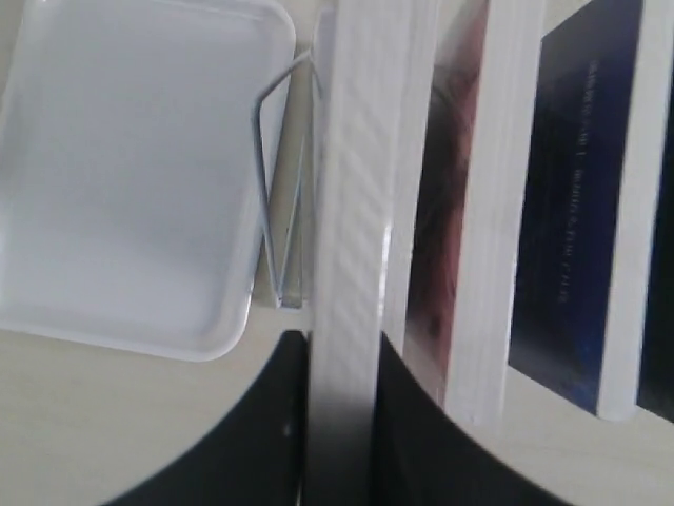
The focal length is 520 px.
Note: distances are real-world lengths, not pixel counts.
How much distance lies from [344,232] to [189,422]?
33.5cm

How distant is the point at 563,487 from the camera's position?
0.361 m

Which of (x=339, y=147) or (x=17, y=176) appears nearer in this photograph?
(x=339, y=147)

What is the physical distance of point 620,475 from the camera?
0.361 meters

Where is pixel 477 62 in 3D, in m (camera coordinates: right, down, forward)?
(0.044, -0.053, 0.164)

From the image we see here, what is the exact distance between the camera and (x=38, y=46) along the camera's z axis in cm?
38.3

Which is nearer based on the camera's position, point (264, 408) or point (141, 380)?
point (264, 408)

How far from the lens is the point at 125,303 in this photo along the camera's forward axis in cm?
36.9

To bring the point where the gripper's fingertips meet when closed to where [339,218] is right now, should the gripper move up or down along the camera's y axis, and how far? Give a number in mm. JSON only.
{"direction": "up", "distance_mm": 34}

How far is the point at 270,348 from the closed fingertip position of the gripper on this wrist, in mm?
259

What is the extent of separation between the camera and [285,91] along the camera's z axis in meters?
0.377

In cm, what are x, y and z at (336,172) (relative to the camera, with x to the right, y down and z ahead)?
(0.0, -0.9, 7.9)

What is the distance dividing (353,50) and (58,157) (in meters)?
0.362

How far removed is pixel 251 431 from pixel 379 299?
1.06 inches

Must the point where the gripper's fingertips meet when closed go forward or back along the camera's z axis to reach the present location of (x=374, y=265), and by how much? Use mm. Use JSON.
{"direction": "back", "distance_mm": 41}

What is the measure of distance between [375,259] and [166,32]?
362mm

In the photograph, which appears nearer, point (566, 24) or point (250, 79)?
point (566, 24)

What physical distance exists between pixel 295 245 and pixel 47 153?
19.0cm

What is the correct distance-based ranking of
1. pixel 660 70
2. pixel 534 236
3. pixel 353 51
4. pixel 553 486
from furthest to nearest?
pixel 553 486 → pixel 534 236 → pixel 660 70 → pixel 353 51

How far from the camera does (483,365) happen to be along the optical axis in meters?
0.156

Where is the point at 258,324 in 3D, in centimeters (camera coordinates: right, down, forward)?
(-5.5, 6.6, 37.0)

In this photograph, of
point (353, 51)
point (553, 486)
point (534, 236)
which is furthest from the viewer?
point (553, 486)

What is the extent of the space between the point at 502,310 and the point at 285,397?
9.1 centimetres

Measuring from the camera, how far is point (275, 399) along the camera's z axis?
86mm

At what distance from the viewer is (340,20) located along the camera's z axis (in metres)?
0.078

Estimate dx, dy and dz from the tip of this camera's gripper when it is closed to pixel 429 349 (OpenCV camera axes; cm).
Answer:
(3.2, 0.7, 5.3)

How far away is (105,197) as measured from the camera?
1.228ft
